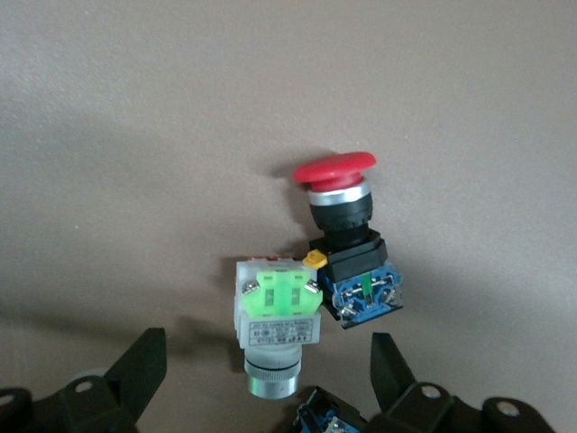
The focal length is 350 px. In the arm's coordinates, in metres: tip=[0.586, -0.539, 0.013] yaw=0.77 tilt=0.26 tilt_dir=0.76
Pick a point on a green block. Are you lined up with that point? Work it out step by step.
Green block: pixel (275, 311)
Spot straight below the gripper: (269, 352)
Offset right in the picture ~ 0.000 m
Offset up in the picture ~ 0.023 m
Picture right, in the arm's axes = (cos(yaw), sin(yaw)) = (cos(0.77), sin(0.77)) = (0.718, 0.696)
Picture up, in the arm's axes = (-sin(yaw), cos(yaw)) = (-0.696, 0.718)
Move = offset right * picture right + offset up * picture up = 0.000 * (0.718, 0.696) + 0.023 * (-0.696, 0.718) = (-0.016, 0.017) m
New position = tip + move = (0.586, -0.539) + (-0.016, 0.017) = (0.570, -0.522) m
Length of the move = sqrt((-0.016)**2 + 0.017**2) = 0.023 m
Lined up (within 0.02 m)? 0.023 >= 0.02, so no
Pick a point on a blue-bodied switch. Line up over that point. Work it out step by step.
Blue-bodied switch: pixel (320, 420)
Spot straight below the gripper: (269, 352)
Offset right in the picture ~ 0.025 m
Offset up in the picture ~ -0.041 m
Picture right, in the arm's axes = (cos(yaw), sin(yaw)) = (cos(0.77), sin(0.77)) = (0.718, 0.696)
Picture up, in the arm's axes = (-sin(yaw), cos(yaw)) = (-0.696, 0.718)
Move = offset right * picture right + offset up * picture up = 0.025 * (0.718, 0.696) + (-0.041) * (-0.696, 0.718) = (0.046, -0.012) m
New position = tip + move = (0.586, -0.539) + (0.046, -0.012) = (0.632, -0.551) m
Length of the move = sqrt(0.046**2 + (-0.012)**2) = 0.048 m
Lined up already (within 0.02 m)? 0.048 >= 0.02, so no
